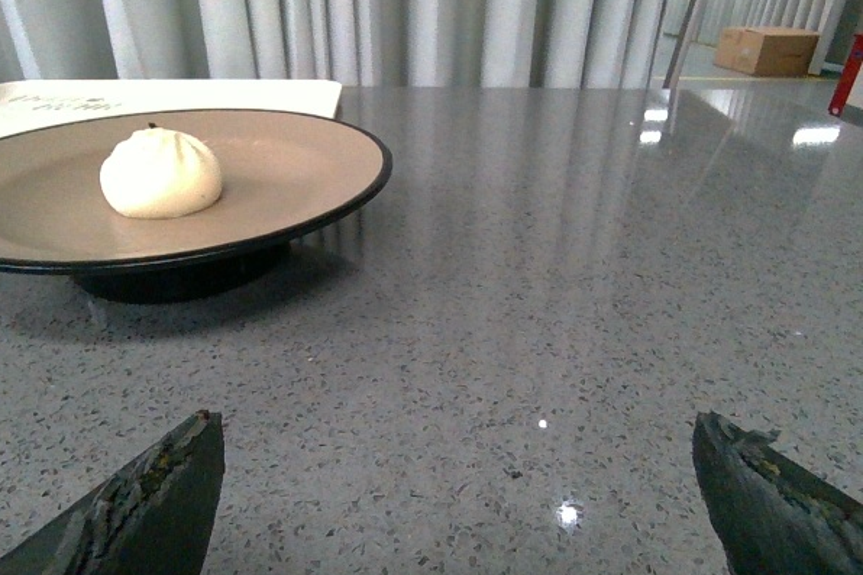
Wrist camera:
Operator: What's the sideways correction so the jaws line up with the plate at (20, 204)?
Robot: For the plate at (20, 204): 200 mm left.
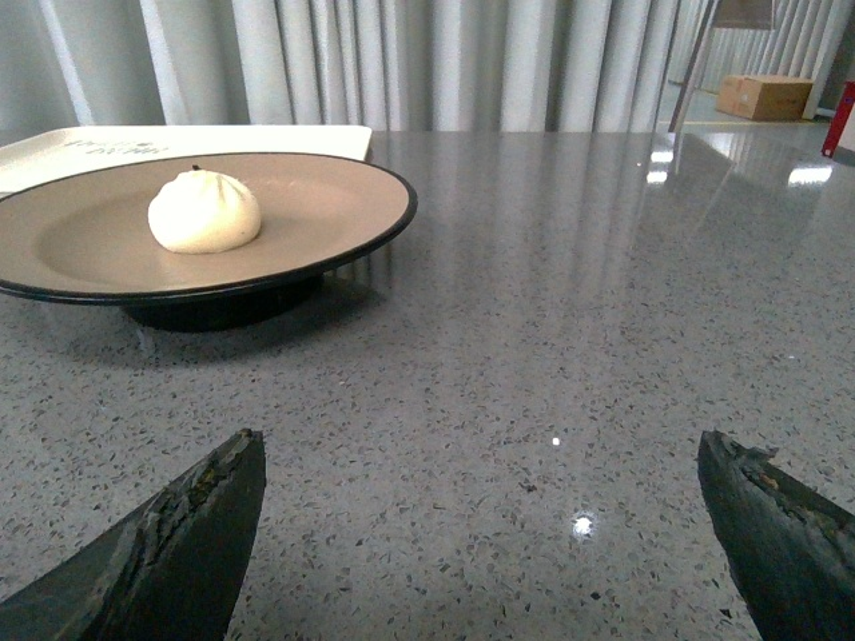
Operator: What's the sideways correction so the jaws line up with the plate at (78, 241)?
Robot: For the plate at (78, 241): 201 mm left.
